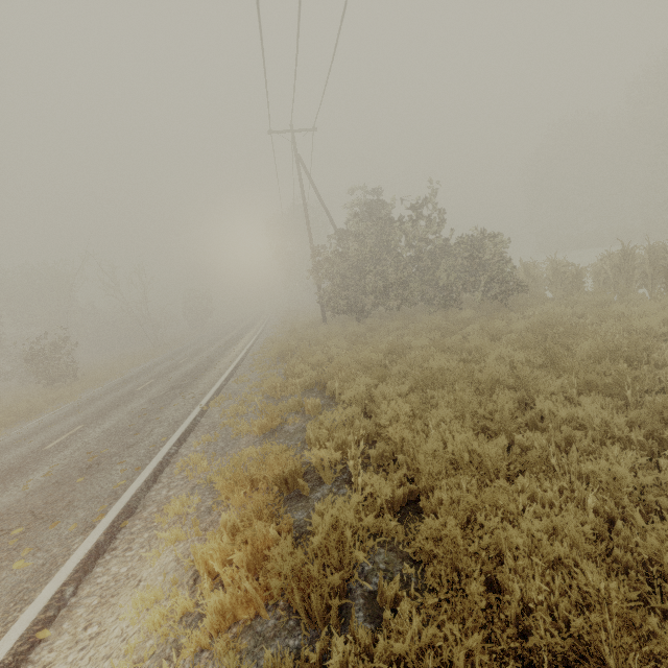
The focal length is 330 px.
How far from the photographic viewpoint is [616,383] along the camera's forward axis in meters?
5.13

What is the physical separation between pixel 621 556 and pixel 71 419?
45.3 feet

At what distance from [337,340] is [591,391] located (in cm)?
945

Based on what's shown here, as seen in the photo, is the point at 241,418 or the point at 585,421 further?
the point at 241,418

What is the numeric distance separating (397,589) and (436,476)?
1.45 metres

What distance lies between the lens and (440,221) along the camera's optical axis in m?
14.5

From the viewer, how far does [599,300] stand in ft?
32.6

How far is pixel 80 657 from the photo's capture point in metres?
2.99

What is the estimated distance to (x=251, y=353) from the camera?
17422 mm

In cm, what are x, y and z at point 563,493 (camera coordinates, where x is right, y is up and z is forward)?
(254, -176, 370)

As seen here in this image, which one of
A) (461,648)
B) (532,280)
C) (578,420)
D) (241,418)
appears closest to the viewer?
(461,648)

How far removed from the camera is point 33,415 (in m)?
14.5

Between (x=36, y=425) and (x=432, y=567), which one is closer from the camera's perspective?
(x=432, y=567)

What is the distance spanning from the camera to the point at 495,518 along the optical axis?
9.87ft

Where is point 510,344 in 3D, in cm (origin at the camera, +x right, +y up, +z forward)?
(414, -26, 782)

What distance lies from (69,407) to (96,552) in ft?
39.1

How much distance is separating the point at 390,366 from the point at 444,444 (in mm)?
4384

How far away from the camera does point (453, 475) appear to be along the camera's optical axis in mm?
4066

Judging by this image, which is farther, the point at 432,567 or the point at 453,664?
the point at 432,567

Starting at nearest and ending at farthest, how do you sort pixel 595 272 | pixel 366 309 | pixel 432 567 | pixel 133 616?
pixel 432 567, pixel 133 616, pixel 595 272, pixel 366 309

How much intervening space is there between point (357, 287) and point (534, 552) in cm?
1601
